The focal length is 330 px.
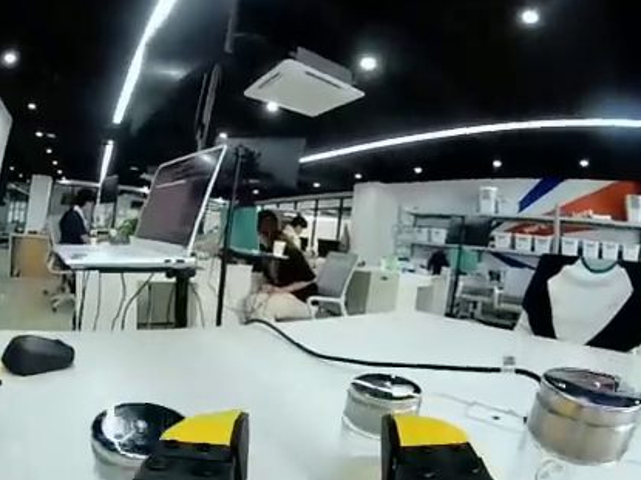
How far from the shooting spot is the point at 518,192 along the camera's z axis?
14.856 feet

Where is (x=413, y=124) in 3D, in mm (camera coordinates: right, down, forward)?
(1294, -1644, 4261)

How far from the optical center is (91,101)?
3524 mm

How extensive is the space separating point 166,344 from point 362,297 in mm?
3166

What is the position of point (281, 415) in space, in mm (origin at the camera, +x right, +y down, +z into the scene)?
(-37, 169, 280)

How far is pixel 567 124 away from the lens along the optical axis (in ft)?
8.34

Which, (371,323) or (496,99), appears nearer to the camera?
(371,323)

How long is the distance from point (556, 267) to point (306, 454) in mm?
1026

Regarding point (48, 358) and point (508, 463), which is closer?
point (508, 463)

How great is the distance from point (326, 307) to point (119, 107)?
3690 millimetres

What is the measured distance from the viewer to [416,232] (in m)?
5.49

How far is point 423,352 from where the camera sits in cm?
54.4

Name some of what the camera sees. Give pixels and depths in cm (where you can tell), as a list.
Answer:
- black mouse (39, 354)
- laptop (178, 209): 65.3 cm
- black cable (359, 361)
- metal jar lid (130, 434): 8.9 cm

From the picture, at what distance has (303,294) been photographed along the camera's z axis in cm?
222.7

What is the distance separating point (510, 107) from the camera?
3.24 m

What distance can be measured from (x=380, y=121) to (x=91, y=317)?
4162 millimetres

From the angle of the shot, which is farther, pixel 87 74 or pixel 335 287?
pixel 87 74

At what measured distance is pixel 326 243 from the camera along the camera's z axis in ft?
19.04
